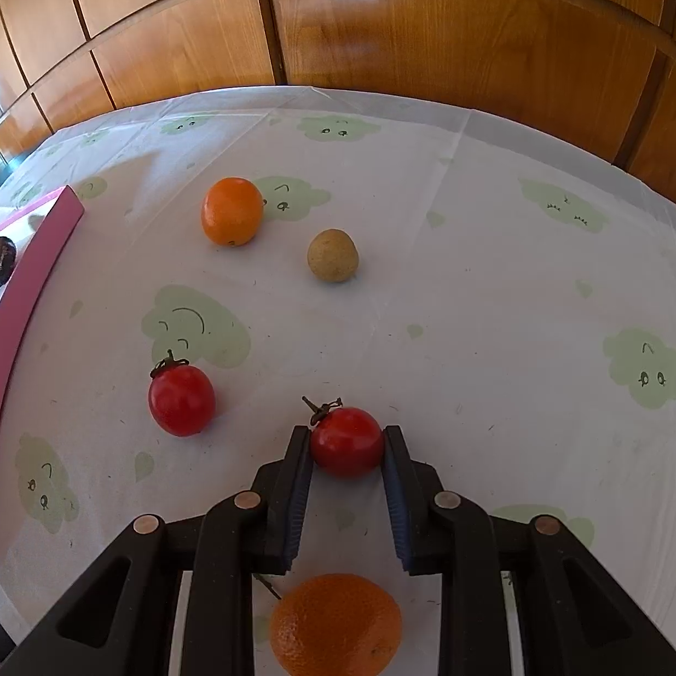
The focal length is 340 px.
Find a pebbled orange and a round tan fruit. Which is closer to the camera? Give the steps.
Pebbled orange: at (335, 629), depth ≈ 6.7 cm
Round tan fruit: at (332, 255), depth ≈ 14.5 cm
Depths: 6.7 < 14.5
Closer: pebbled orange
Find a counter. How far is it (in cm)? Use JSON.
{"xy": [490, 304], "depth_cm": 14.9}
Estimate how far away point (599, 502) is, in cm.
10.3
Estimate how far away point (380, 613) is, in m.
0.07
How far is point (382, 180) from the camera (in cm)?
19.2
